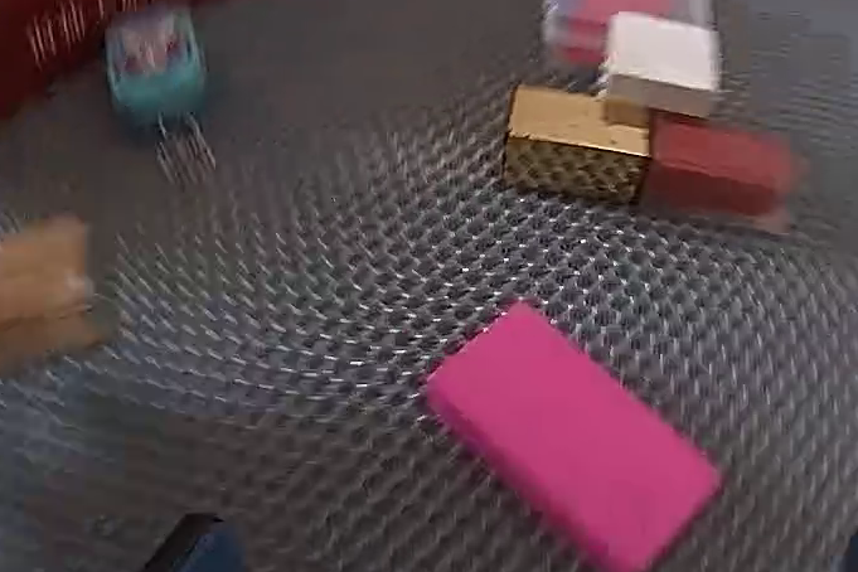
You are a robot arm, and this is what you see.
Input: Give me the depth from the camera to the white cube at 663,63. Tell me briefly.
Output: About 20.7 cm from the camera.
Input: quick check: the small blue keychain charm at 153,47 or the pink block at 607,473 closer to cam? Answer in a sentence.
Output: The pink block is closest.
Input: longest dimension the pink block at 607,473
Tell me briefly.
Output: 6.2 cm or so.
